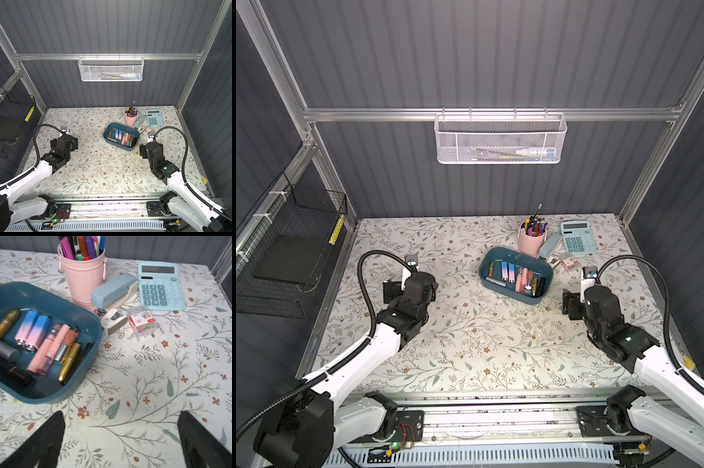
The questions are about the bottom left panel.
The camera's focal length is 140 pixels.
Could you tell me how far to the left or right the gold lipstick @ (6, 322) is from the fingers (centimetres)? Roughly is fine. 25 left
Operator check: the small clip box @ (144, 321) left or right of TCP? right
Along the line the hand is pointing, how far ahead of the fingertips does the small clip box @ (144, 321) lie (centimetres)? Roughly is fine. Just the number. 24
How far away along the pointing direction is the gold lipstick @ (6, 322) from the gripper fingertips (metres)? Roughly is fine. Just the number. 0.22
